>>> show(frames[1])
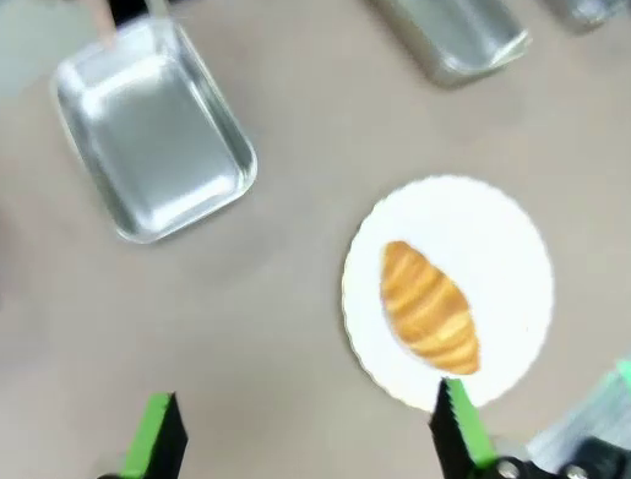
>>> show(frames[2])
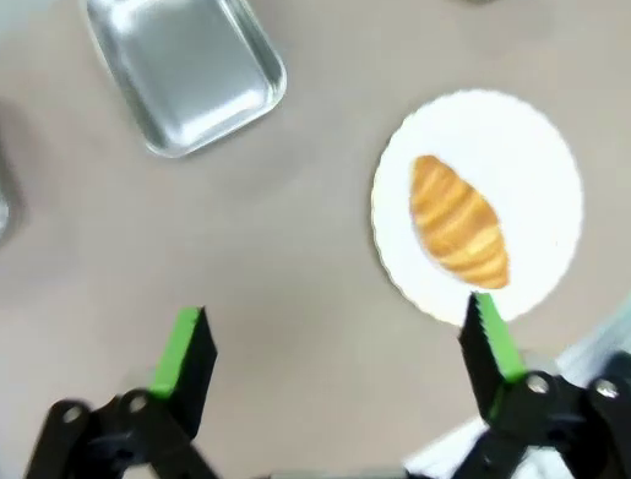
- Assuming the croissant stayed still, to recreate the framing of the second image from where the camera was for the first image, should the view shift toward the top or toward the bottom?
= toward the bottom
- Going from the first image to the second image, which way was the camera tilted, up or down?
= down
